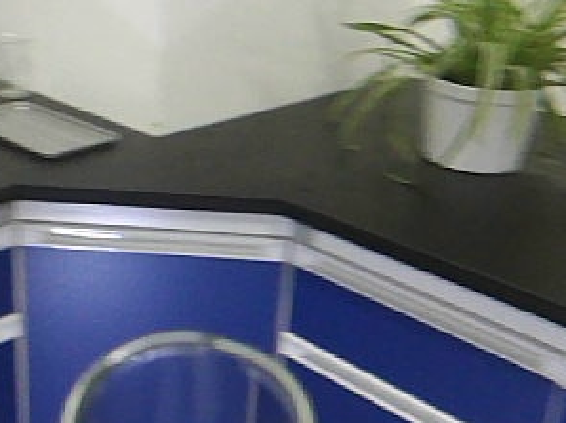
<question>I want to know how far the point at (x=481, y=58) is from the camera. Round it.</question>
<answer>Roughly 135 cm from the viewpoint.</answer>
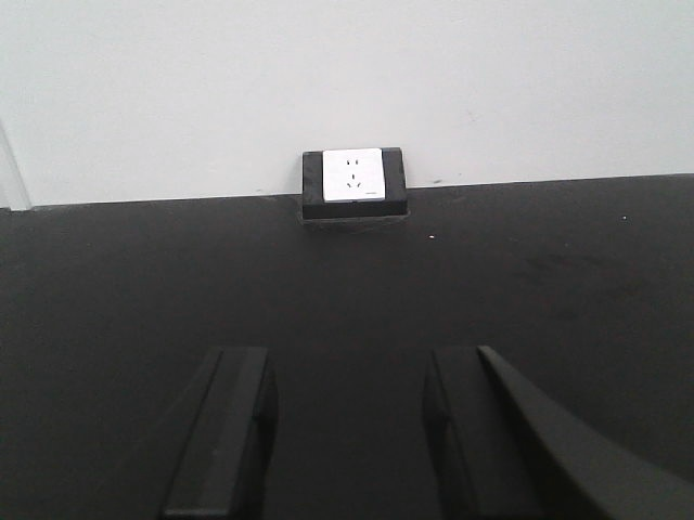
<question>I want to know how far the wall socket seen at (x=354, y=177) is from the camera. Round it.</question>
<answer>Roughly 76 cm from the viewpoint.</answer>
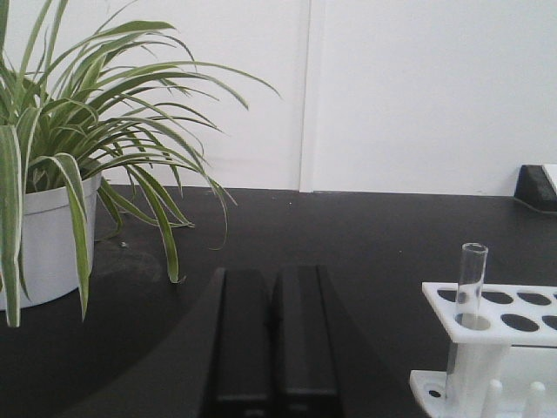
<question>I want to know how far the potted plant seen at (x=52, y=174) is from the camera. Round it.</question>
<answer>Roughly 43 cm from the viewpoint.</answer>
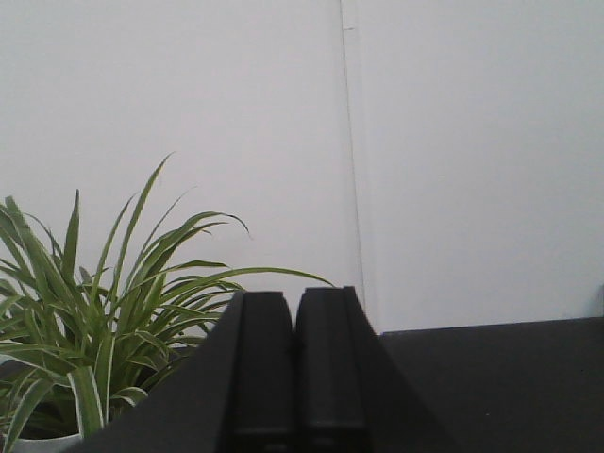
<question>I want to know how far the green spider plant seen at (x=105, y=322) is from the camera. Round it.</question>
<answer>Roughly 52 cm from the viewpoint.</answer>
